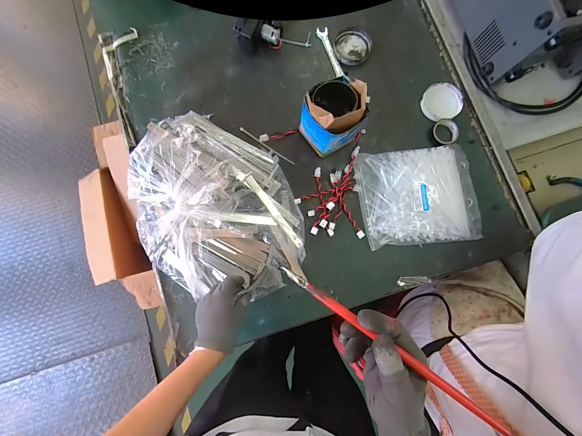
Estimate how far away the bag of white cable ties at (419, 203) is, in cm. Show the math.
Opposite edges: (359, 202), (474, 190)
True span ≈ 24.4 cm
Span in the image = √((474 - 359)² + (202 - 190)²) = 116 px
Focal length ≈ 250 px
Depth = focal length · true span / span in the image = 250 · 24.4 / 116 = 52.6 cm
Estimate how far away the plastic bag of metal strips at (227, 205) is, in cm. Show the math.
Opposite edges: (195, 113), (195, 300)
True span ≈ 36.6 cm
Span in the image = 300 - 113 = 187 px
Depth = focal length · true span / span in the image = 250 · 36.6 / 187 = 48.9 cm
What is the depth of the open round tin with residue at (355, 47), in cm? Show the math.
Opposite edges: (333, 47), (371, 47)
True span ≈ 9.0 cm
Span in the image = 371 - 333 = 38 px
Depth = focal length · true span / span in the image = 250 · 9.0 / 38 = 59.2 cm
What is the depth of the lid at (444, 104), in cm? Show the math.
Opposite edges: (420, 102), (463, 102)
True span ≈ 9.8 cm
Span in the image = 463 - 420 = 43 px
Depth = focal length · true span / span in the image = 250 · 9.8 / 43 = 57.0 cm
